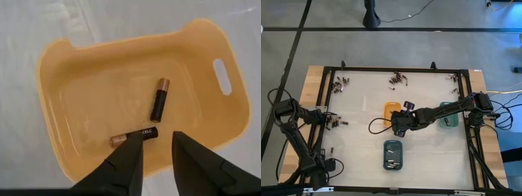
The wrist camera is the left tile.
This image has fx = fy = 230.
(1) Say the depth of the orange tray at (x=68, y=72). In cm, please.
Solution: I'd estimate 19.0 centimeters.
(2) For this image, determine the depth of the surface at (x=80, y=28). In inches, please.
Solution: I'd estimate 8.7 inches.
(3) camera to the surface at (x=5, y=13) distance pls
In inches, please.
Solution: Maybe 8.1 inches.
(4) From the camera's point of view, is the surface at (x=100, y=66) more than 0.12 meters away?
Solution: Yes
